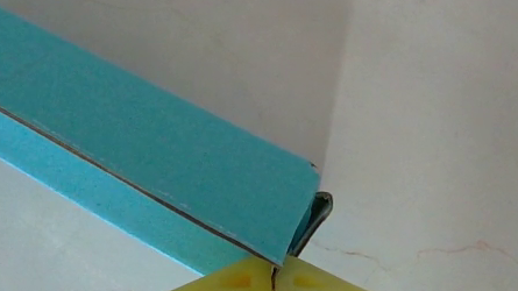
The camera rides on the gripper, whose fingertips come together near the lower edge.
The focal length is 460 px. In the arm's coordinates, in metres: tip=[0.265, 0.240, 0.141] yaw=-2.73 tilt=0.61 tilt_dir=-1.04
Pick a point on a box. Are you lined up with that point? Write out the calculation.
Box: at (107, 154)
Where the gripper would land if lowered straight down: (292, 224)
Error right in the picture ≈ -0.031 m
Error up in the picture ≈ 0.026 m
Picture right, in the arm's axes = (cos(yaw), sin(yaw)) = (cos(-2.73), sin(-2.73)) = (-0.916, -0.400)
Picture up, in the arm's axes = (-sin(yaw), cos(yaw)) = (0.400, -0.916)
Move = error right · picture right + error up · picture up = -0.031 · (-0.916, -0.400) + 0.026 · (0.400, -0.916) = (0.039, -0.011) m
Goal = tip + move = (0.265, 0.240) + (0.039, -0.011) = (0.304, 0.229) m
Distance to move = √(0.039² + (-0.011)²) = 0.041 m
Lined up (within 0.02 m)? 0.041 ≥ 0.02, so no
